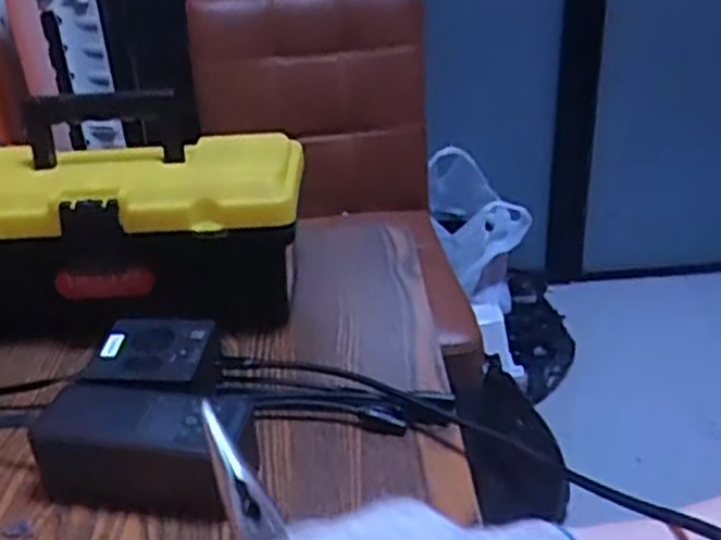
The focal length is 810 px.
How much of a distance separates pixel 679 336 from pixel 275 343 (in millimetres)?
1394

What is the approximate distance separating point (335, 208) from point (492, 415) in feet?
1.647

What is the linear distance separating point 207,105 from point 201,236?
99.5 cm

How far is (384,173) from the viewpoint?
4.711 ft

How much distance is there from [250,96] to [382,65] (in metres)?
0.287

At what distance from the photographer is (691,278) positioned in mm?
1894

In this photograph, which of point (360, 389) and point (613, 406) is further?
point (613, 406)

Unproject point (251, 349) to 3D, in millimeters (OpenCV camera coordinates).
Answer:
(-84, 61, 624)

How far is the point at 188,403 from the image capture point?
48.9 centimetres

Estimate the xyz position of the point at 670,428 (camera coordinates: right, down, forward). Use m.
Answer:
(0.633, 0.325, 1.685)

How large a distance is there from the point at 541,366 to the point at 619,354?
0.197m

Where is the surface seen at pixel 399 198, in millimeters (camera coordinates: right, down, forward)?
(73, -134, 1524)

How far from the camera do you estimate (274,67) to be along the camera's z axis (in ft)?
4.340

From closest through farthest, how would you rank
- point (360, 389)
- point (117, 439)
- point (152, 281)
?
point (117, 439) < point (360, 389) < point (152, 281)

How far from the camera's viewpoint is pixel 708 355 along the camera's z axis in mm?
1757

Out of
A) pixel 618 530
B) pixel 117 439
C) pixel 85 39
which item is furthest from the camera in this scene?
pixel 85 39

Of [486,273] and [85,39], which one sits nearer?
[85,39]

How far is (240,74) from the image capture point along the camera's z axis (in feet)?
4.526

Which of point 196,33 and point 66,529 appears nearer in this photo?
point 66,529

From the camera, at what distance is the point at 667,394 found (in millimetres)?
1711

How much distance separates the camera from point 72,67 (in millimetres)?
1478

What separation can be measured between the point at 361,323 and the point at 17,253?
0.896 ft

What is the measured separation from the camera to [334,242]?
30.18 inches
